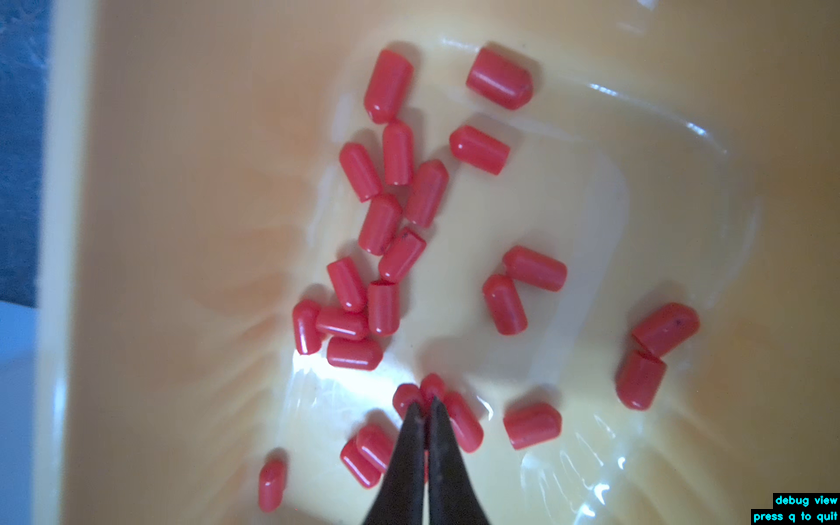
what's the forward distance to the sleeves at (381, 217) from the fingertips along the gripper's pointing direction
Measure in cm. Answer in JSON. {"result_cm": 2.9}
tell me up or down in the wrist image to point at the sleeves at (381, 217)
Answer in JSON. {"result": "up"}
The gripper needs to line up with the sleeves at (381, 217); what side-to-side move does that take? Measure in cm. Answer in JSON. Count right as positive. {"right_cm": -1.4}
